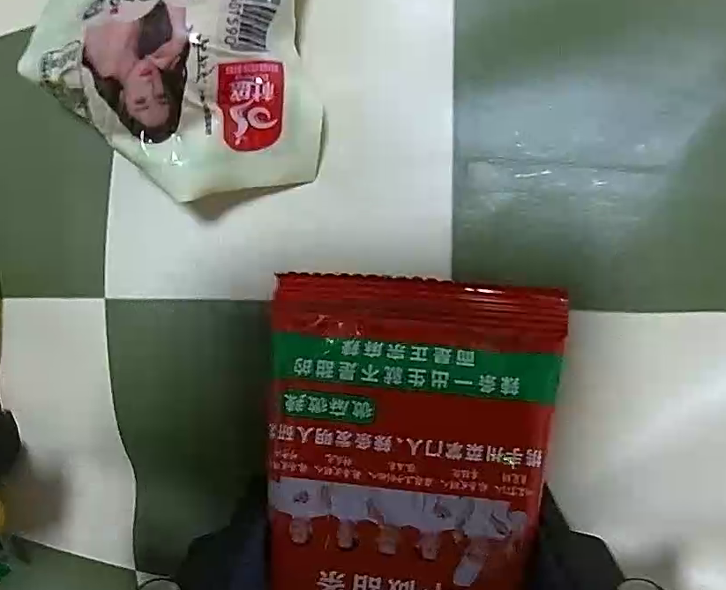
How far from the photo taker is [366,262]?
11.9 cm

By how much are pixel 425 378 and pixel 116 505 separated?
9.4 centimetres

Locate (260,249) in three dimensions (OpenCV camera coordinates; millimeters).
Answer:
(-23, -11, 123)

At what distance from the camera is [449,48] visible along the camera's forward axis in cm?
11.7

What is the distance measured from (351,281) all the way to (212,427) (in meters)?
0.055

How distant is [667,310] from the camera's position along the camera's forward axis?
0.357ft

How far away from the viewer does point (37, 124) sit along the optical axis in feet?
0.431

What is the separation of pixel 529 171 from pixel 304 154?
50 mm

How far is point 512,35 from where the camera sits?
115 millimetres

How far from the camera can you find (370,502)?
95 mm

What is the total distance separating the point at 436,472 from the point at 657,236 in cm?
7.2

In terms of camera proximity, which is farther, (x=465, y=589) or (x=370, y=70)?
(x=370, y=70)

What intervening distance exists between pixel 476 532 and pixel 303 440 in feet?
0.120

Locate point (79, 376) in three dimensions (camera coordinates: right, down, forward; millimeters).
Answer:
(-75, 20, 129)

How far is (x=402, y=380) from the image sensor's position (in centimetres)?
9.6

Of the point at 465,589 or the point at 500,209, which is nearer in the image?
the point at 465,589

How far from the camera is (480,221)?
0.116 meters

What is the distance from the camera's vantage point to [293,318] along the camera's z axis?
10.0 centimetres

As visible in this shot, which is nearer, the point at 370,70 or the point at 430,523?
the point at 430,523

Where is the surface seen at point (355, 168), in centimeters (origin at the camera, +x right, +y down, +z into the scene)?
(-0.2, -2.9, 12.0)

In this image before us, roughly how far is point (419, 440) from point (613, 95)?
89mm
